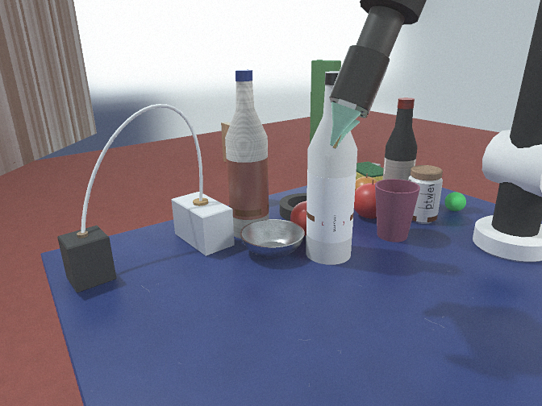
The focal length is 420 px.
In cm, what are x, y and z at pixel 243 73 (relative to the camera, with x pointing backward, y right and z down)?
(-69.4, -4.5, -21.5)

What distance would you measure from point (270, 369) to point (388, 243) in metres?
0.371

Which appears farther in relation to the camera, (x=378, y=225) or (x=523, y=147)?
(x=378, y=225)

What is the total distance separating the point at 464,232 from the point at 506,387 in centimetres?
38.8

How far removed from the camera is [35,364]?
5.405 ft

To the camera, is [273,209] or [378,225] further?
[273,209]

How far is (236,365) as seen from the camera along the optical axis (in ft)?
1.592

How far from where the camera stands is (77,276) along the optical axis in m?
0.614

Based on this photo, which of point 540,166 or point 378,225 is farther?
point 378,225

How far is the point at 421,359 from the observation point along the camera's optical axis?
19.52 inches

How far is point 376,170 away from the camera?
3.405 feet

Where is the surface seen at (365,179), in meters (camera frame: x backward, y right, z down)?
(-0.920, 0.204, -0.052)

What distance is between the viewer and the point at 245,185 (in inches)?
29.27

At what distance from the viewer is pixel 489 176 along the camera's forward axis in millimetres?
721

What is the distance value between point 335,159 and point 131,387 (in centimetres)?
40.5

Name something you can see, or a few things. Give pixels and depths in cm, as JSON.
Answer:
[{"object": "bowl", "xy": [272, 237], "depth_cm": 77.1}, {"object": "jar", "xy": [427, 192], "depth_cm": 80.8}, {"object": "bottle", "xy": [247, 159], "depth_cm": 72.5}, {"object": "cup", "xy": [395, 208], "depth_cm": 73.6}]

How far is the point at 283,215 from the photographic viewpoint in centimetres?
86.8

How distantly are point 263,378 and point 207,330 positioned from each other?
109mm
